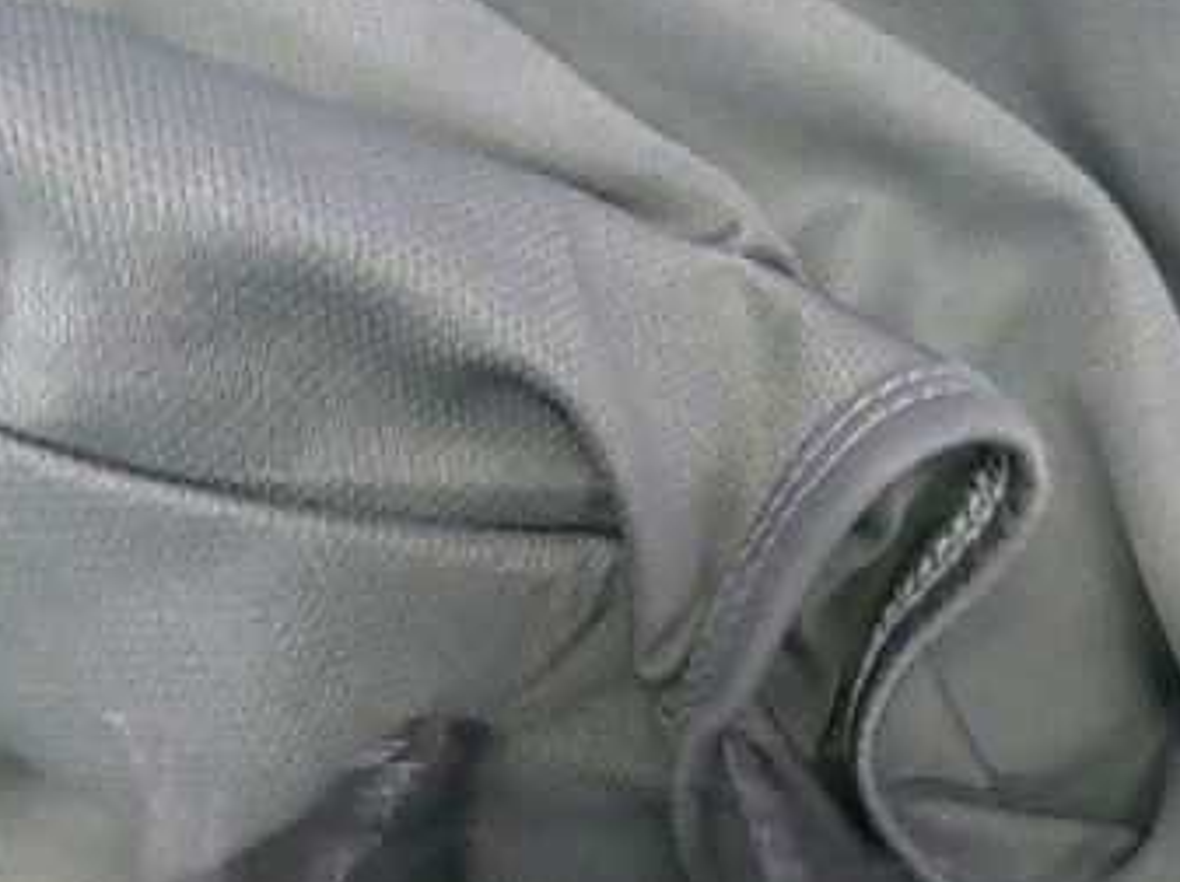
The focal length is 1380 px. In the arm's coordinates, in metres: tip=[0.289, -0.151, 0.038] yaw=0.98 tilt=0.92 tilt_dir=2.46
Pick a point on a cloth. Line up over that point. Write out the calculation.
Cloth: at (1048, 278)
Spot straight below the gripper: (574, 757)
Gap right in the image ≈ 0.056 m
Gap up in the image ≈ 0.057 m
Image right, in the arm's axes = (cos(yaw), sin(yaw)) = (cos(0.98), sin(0.98)) = (0.557, 0.830)
Image up, in the arm's axes = (-sin(yaw), cos(yaw)) = (-0.830, 0.557)
Move = gap right × image right + gap up × image up = 0.056 × (0.557, 0.830) + 0.057 × (-0.830, 0.557) = (-0.016, 0.078) m
New position = tip + move = (0.289, -0.151) + (-0.016, 0.078) = (0.273, -0.073) m
Length of the move = √((-0.016)² + 0.078²) = 0.080 m
Lined up to begin with (within 0.02 m)? 0.080 ≥ 0.02, so no
